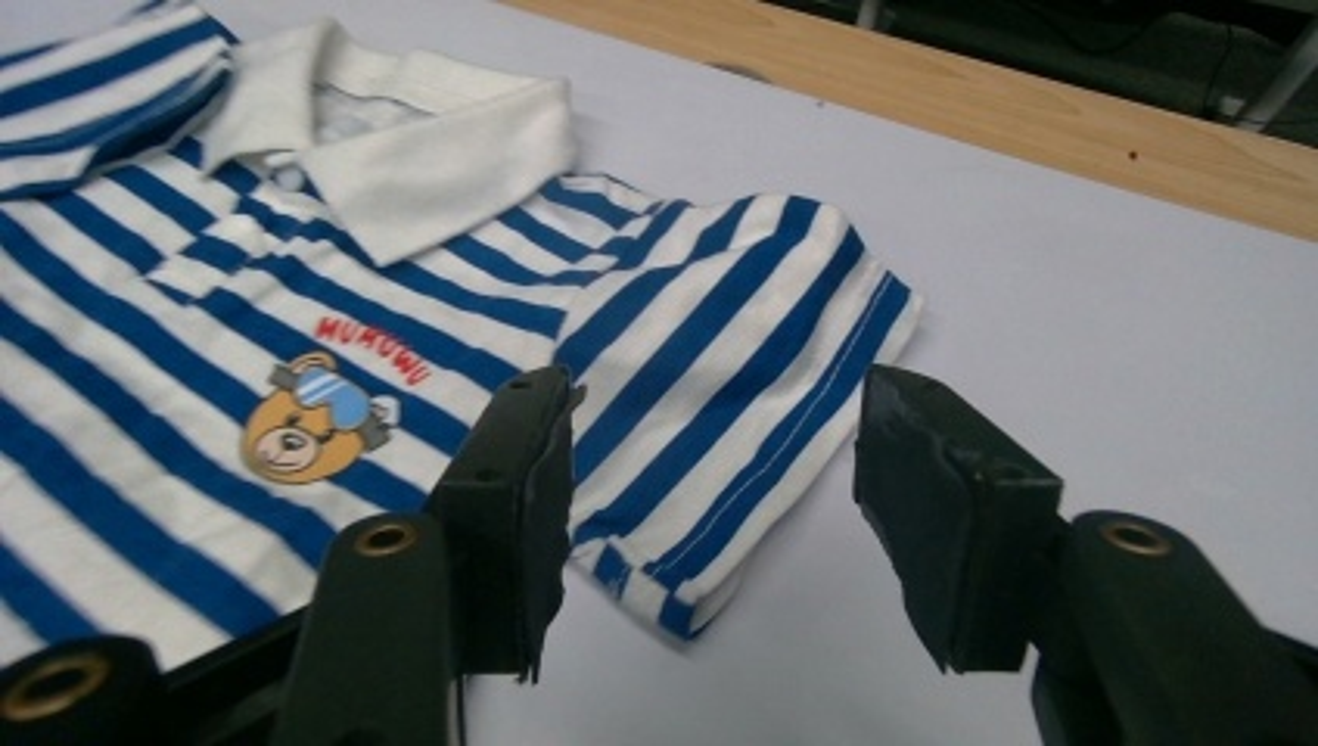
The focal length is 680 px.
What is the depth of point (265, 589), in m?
0.132
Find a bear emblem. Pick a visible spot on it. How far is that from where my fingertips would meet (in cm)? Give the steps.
Where the fingertips would meet: at (711, 412), depth ≈ 11.2 cm
Bear emblem: at (318, 424), depth ≈ 16.6 cm
Ahead = object depth - fingertip depth = 16.6 - 11.2 = 5.4 cm
Right of the fingertips ≈ -9.3 cm
Down from the fingertips ≈ 0.6 cm
Distance = √(ahead² + right² + down²) = √(5.4² + (-9.3)² + 0.6²) = 10.8 cm
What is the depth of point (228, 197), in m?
0.208
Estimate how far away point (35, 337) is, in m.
0.175
